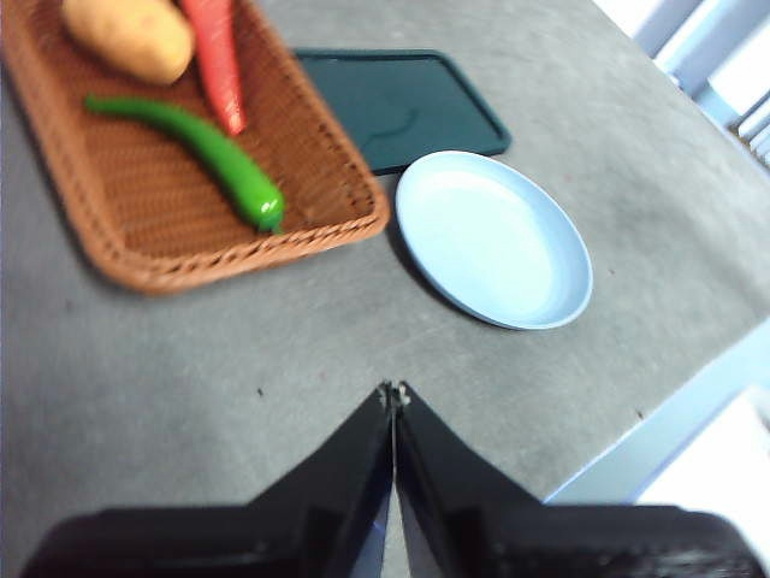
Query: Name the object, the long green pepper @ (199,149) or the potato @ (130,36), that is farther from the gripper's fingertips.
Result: The potato
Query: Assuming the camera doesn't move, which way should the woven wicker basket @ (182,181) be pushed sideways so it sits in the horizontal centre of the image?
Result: Right
